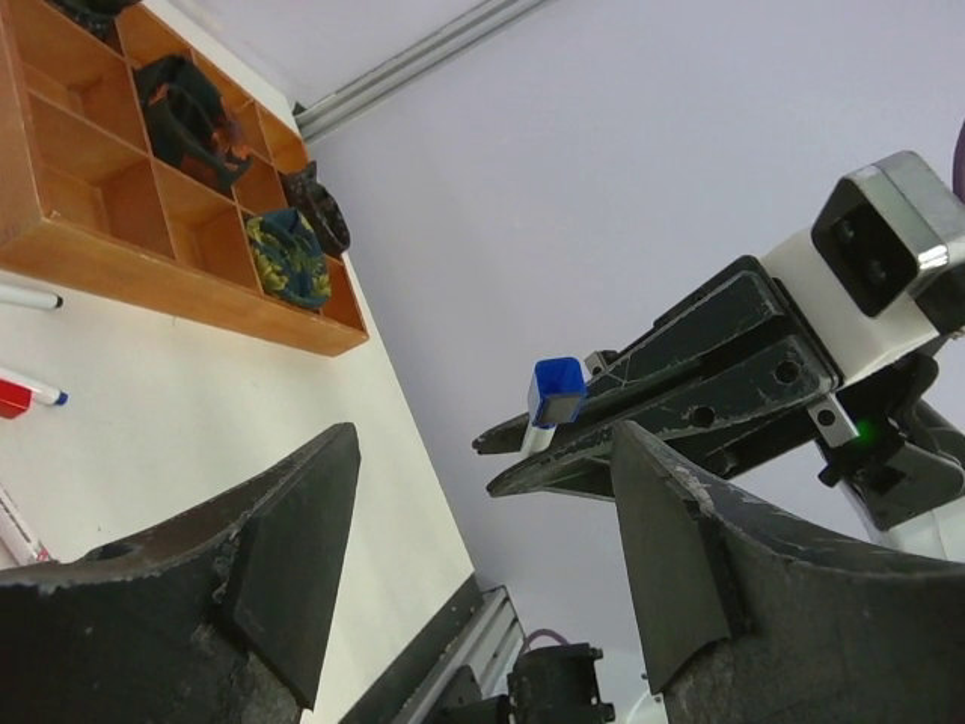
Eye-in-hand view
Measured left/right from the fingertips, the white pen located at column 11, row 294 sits 24.6 cm to the left.
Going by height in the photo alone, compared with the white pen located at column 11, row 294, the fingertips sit lower.
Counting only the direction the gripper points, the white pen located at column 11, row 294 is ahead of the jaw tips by 14.0 cm.
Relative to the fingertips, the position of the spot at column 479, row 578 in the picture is lower.
